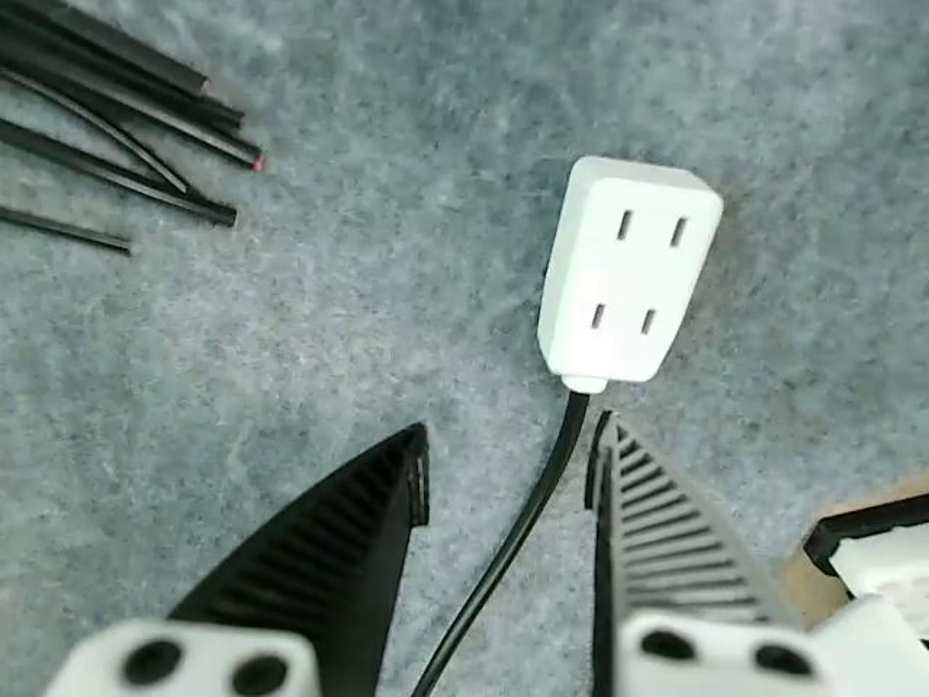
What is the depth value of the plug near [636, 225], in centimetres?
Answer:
13.7 cm from the camera.
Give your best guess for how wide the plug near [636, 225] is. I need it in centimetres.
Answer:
Approximately 3.2 cm.
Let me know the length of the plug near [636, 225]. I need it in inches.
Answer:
My estimate is 2.2 in.
